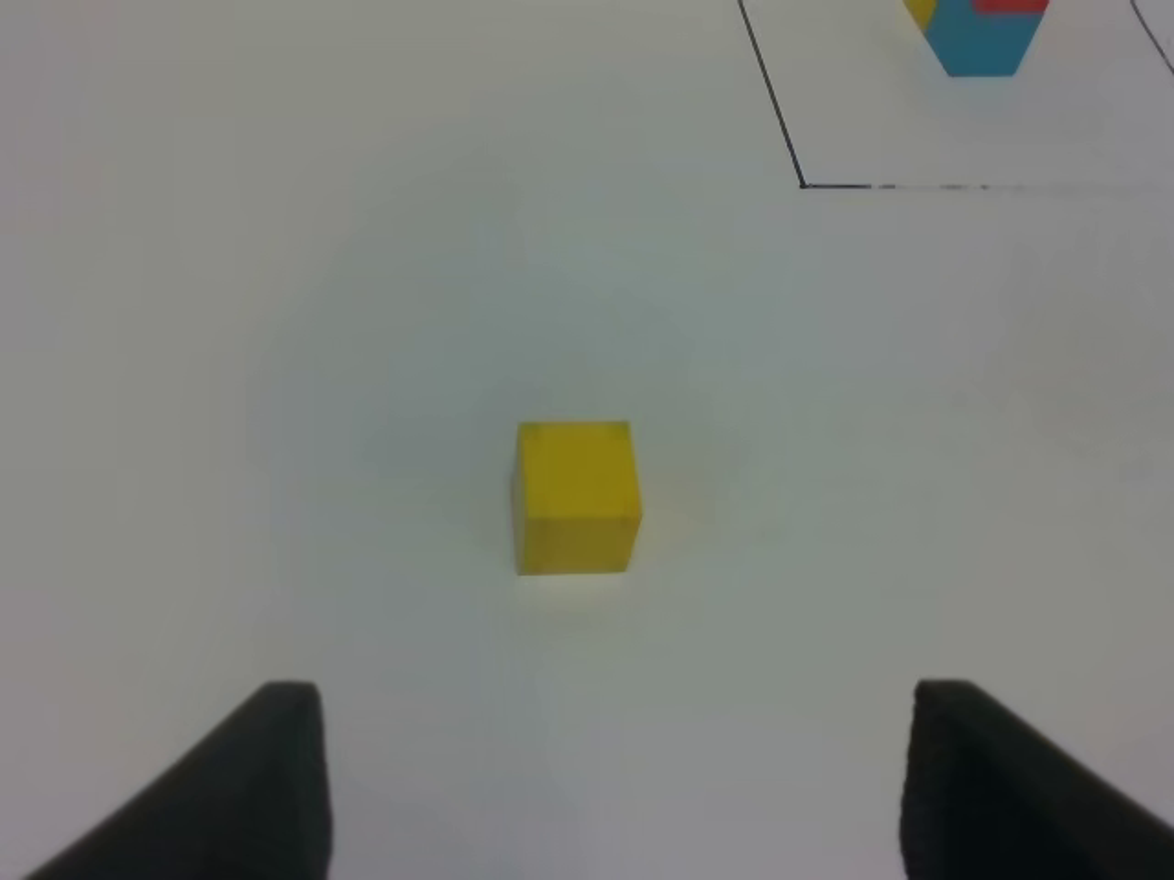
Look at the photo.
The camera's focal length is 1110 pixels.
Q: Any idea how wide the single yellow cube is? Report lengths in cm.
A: approx. 3.9 cm
